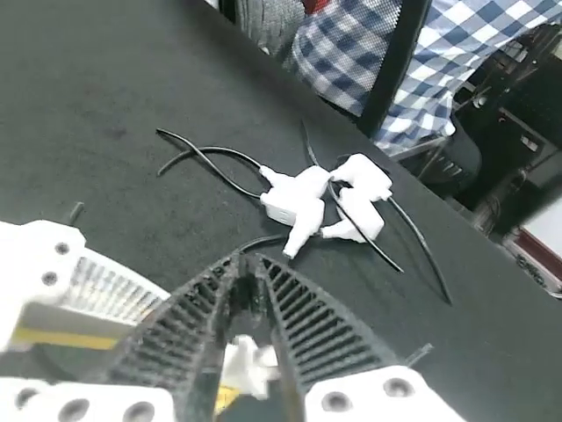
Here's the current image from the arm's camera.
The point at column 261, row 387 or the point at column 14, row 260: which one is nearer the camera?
The point at column 14, row 260.
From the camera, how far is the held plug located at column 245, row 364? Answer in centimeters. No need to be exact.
13 cm.
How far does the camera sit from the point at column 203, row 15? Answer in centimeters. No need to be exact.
57 cm.
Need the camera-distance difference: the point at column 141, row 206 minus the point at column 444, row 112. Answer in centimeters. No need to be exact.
-50 cm.
